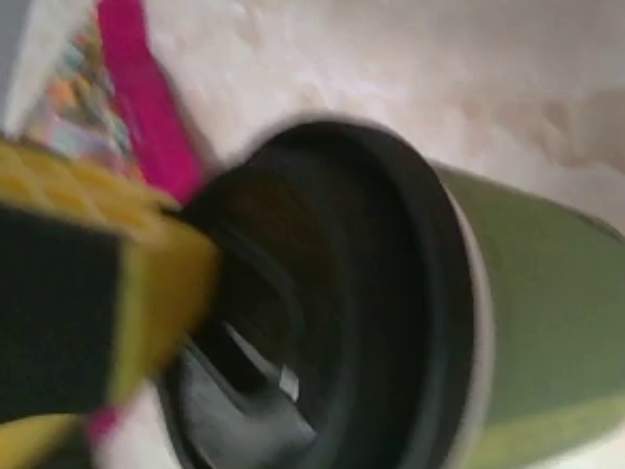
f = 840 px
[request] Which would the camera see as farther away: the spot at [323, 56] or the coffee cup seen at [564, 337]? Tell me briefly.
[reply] The spot at [323, 56], by depth.
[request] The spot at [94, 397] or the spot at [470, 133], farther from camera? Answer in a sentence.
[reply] It's the spot at [470, 133].
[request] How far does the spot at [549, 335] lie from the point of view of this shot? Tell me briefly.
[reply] Close to 16.7 centimeters.
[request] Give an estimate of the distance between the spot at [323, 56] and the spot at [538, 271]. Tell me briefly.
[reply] Around 21.1 centimeters, point to point.
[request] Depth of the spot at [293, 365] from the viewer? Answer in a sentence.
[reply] It's roughly 15.7 centimeters from the lens.
